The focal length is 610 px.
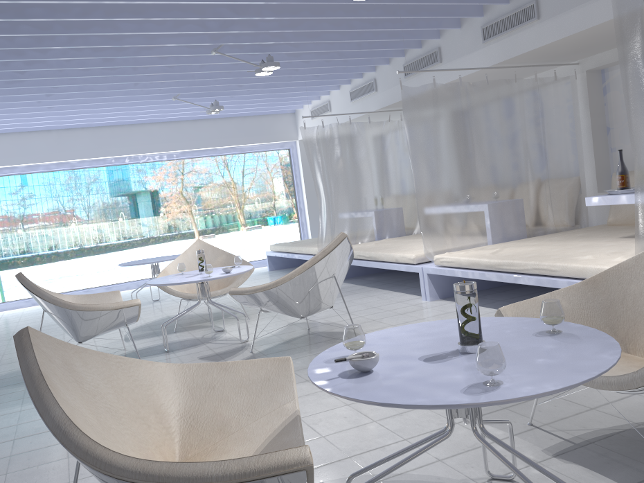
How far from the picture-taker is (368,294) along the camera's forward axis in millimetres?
6073

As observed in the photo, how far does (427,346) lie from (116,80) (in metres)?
5.56

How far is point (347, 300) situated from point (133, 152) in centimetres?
488

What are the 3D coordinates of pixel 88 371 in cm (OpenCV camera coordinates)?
(-68, 38, 178)

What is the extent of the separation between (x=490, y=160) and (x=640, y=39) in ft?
7.82

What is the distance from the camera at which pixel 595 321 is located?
2479 millimetres

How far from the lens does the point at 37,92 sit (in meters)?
6.40

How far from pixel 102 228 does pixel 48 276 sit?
46.9 inches

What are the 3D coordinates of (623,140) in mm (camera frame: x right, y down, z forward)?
(2879, -965, 5862)

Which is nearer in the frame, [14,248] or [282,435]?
[282,435]

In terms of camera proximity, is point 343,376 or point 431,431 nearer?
point 343,376

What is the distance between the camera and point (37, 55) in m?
5.13

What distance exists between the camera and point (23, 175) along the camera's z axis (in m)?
10.2

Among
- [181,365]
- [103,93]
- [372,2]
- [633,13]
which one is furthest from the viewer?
[103,93]

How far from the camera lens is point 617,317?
96.6 inches

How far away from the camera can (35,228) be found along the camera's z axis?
1027 centimetres

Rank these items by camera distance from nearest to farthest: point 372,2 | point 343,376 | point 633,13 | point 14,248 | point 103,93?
1. point 343,376
2. point 633,13
3. point 372,2
4. point 103,93
5. point 14,248

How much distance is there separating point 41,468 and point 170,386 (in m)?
1.08

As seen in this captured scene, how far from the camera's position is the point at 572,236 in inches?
205

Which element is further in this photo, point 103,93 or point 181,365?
point 103,93

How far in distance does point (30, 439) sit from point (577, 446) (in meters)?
2.52

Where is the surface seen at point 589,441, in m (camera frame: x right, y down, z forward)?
(0.97, 0.73, 2.24)

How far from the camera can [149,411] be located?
1906 millimetres
